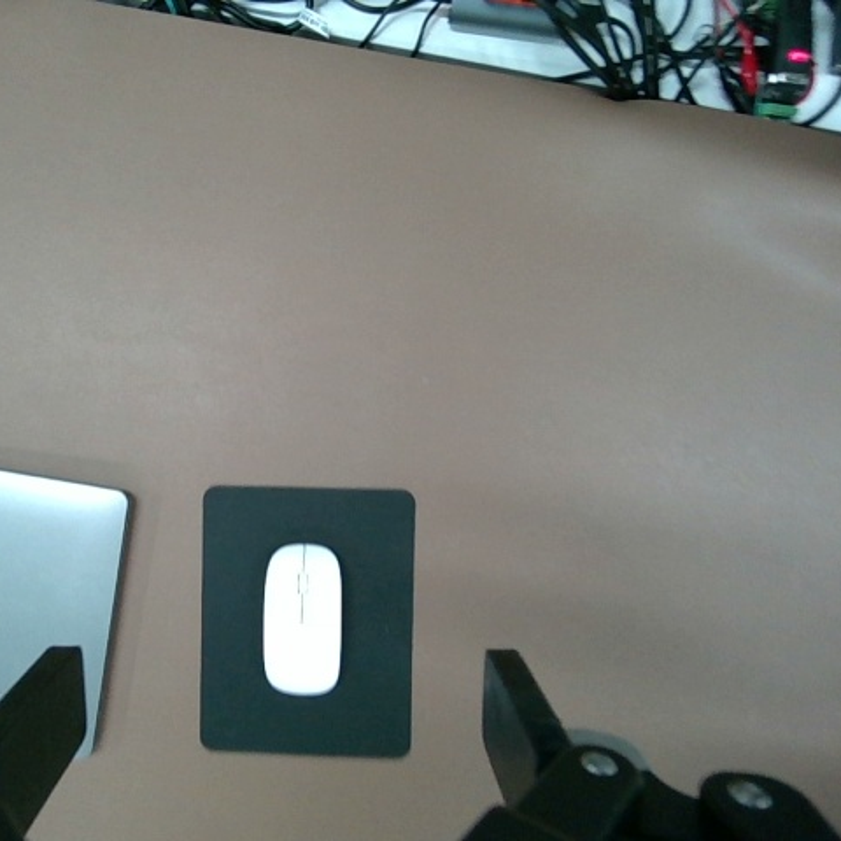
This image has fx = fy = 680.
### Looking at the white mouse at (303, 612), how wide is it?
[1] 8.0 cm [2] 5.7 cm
[2] 5.7 cm

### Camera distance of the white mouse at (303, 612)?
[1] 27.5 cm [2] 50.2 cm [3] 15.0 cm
[2] 50.2 cm

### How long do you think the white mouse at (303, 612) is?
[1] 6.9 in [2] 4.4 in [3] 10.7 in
[2] 4.4 in

